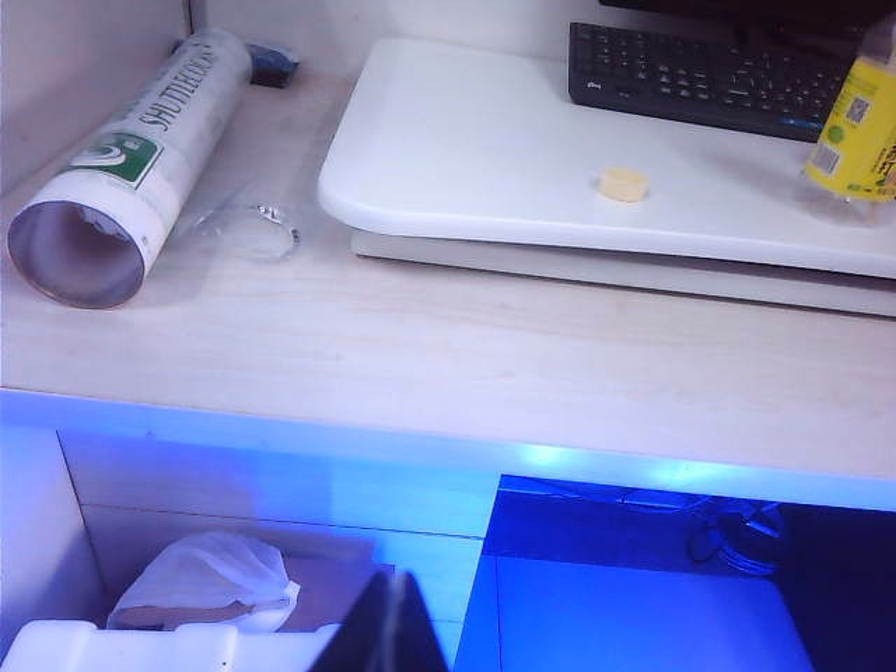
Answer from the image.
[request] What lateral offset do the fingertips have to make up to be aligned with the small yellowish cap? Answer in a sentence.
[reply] The lateral offset of the small yellowish cap from the gripper fingertips is 12.6 cm right.
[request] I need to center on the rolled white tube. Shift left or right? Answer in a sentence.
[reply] The side of the gripper that the rolled white tube is on is the left.
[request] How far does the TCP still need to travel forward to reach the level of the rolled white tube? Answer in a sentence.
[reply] In the pointing direction, the distance still to close between the jaws and the rolled white tube is 31.2 cm.
